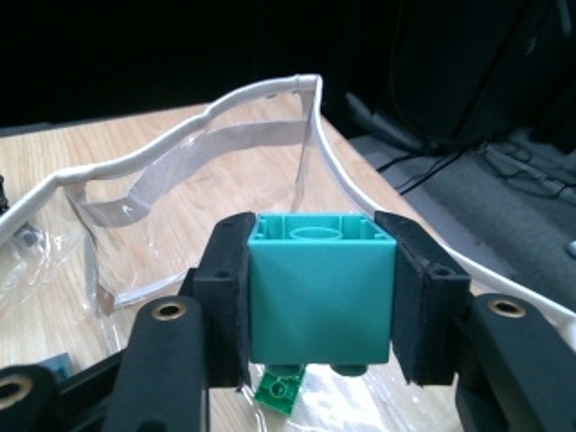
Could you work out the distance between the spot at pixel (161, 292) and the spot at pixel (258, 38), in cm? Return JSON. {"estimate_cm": 106.9}
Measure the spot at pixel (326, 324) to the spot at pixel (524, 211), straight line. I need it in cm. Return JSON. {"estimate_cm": 174.0}
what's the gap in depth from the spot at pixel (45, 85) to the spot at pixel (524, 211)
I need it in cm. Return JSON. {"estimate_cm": 60.2}
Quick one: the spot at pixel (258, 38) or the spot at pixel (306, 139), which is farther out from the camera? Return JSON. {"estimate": "spot at pixel (258, 38)"}
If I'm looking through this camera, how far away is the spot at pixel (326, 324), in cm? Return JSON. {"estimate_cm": 8.7}
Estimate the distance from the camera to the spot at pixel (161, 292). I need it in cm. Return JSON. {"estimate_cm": 36.8}
